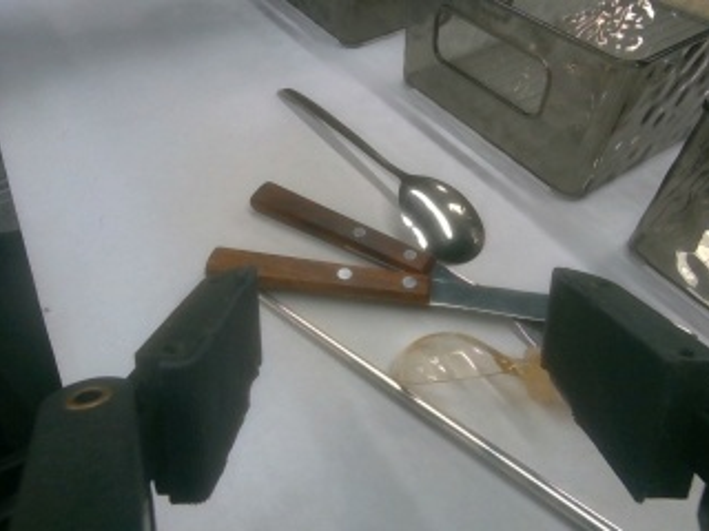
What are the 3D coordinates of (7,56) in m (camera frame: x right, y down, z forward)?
(-0.258, -0.156, 0.358)

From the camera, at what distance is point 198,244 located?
236 mm

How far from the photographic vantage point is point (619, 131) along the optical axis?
0.724ft

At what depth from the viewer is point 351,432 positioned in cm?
17.6

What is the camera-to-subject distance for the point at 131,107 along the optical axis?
314 mm

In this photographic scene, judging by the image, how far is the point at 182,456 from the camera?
0.069m

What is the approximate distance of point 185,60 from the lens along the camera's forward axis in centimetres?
35.1

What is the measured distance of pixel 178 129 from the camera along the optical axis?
11.72 inches

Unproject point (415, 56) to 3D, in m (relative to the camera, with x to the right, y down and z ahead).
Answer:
(0.039, -0.133, 0.305)

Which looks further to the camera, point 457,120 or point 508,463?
point 457,120

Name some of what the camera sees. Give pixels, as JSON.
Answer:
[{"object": "clear plastic spoon", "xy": [450, 359]}]

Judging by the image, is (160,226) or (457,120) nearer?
(160,226)

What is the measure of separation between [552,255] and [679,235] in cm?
5.1

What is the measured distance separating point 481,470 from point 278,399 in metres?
0.078

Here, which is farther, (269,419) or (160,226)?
(160,226)

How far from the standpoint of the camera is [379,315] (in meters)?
0.207

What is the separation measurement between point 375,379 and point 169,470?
0.126 meters

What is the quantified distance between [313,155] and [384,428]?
164mm
